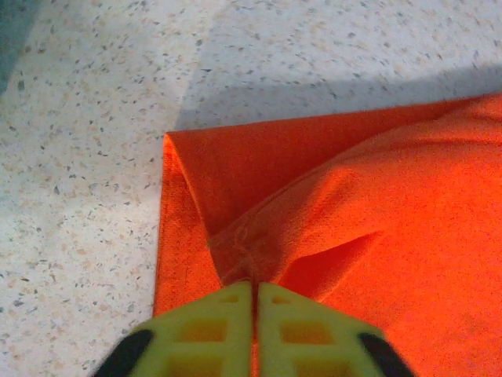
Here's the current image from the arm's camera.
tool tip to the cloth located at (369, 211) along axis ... 6.6 centimeters.
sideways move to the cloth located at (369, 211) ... Right: 5.8 centimeters.
